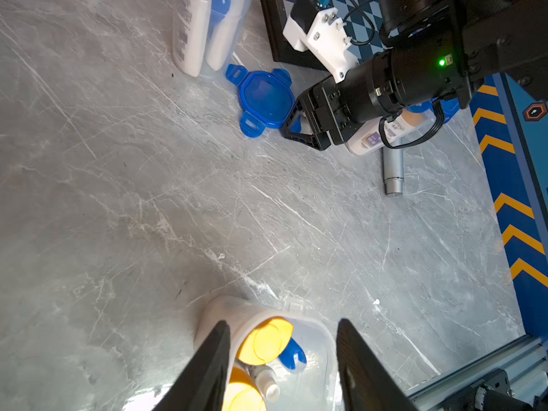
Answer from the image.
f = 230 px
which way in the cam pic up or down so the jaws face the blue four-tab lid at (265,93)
up
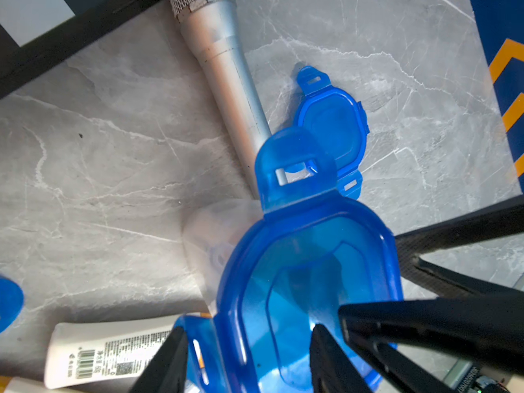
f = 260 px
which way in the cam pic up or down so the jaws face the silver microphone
up
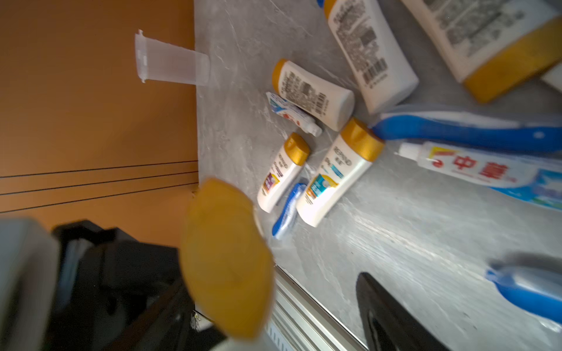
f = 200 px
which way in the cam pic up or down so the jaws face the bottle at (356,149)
up
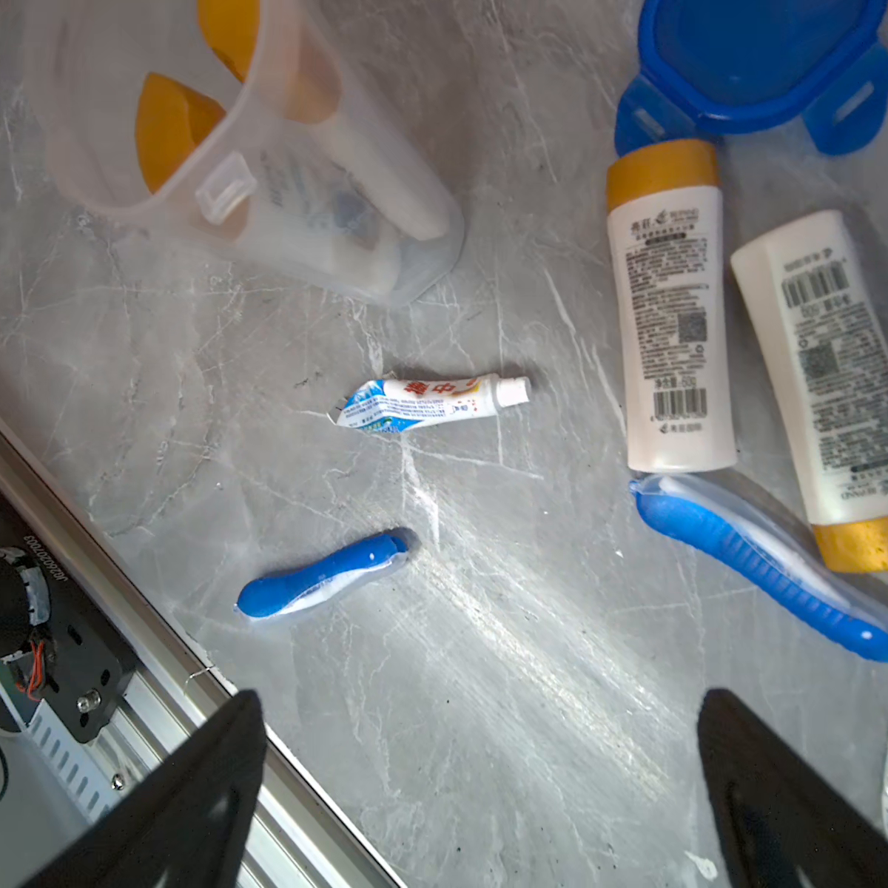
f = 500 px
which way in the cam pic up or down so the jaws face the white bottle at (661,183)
up
